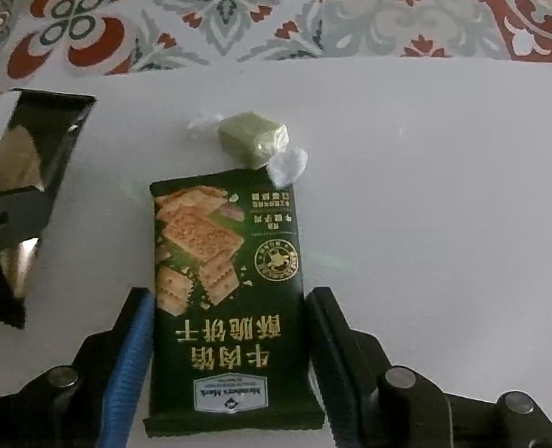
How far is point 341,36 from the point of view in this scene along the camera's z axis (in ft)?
0.566

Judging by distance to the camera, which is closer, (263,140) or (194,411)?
(194,411)

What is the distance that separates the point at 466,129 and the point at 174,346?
0.135 m

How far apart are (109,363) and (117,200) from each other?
8.9cm

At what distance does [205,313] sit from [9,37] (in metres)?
0.206

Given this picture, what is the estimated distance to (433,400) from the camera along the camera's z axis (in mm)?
73

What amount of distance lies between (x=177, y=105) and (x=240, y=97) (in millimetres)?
27

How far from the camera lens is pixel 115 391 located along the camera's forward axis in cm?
7.7

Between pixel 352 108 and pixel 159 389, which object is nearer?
pixel 159 389

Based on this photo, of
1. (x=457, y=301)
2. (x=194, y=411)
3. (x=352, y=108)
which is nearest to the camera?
(x=194, y=411)

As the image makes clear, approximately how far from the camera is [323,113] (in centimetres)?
16.2

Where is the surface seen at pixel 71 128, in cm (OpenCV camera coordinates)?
(-7.2, -3.3, 13.3)

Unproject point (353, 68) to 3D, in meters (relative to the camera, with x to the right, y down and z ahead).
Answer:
(0.034, -0.065, 0.167)

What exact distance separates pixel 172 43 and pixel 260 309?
5.16 inches

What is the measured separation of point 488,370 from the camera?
0.128m

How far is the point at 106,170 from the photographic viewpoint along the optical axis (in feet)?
0.531

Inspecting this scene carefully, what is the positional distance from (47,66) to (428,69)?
0.187 metres

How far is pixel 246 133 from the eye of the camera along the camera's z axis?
0.146 metres

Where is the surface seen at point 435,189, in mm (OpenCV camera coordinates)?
(60, -12, 149)

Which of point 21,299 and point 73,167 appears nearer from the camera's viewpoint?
point 21,299

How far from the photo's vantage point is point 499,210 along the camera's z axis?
144 millimetres

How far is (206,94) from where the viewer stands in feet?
0.554

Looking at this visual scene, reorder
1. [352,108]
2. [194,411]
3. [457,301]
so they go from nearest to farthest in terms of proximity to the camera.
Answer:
[194,411] < [457,301] < [352,108]
